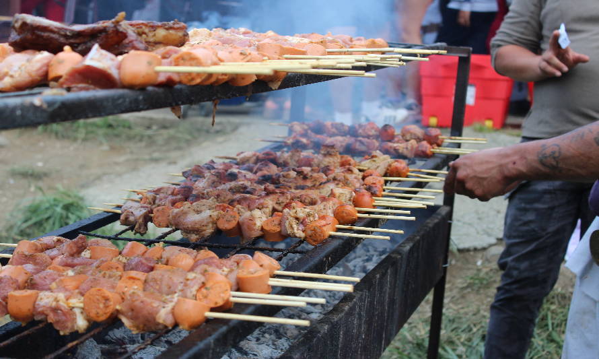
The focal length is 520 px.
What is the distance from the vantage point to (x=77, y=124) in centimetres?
1038

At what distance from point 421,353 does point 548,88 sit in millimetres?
2511

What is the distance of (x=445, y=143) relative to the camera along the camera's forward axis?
14.8 ft

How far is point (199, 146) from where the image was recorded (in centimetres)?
984

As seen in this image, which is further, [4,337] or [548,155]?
[548,155]

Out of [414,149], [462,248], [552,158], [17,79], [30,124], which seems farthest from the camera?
[462,248]

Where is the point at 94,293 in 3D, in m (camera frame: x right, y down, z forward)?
(-0.73, 0.40, 1.84)

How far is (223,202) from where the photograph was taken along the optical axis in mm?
2928

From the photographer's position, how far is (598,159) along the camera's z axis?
2.54 m

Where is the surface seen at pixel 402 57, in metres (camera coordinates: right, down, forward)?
(0.55, -0.65, 2.78)

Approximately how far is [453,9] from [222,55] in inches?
341

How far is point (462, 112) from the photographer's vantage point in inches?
170

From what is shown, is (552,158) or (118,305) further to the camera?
(552,158)

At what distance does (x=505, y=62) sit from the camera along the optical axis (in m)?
4.18

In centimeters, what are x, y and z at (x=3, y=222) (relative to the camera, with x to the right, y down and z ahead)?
(-382, 56, 668)

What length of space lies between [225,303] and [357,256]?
2497 mm

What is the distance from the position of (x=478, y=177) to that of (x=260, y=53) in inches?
59.4

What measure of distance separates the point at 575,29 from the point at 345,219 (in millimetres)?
2464

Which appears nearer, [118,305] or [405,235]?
[118,305]

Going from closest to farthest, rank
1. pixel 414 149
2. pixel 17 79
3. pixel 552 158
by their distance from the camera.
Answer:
1. pixel 17 79
2. pixel 552 158
3. pixel 414 149

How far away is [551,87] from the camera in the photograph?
3879mm

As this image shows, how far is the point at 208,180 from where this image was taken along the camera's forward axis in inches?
127

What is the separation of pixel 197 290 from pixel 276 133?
8132mm
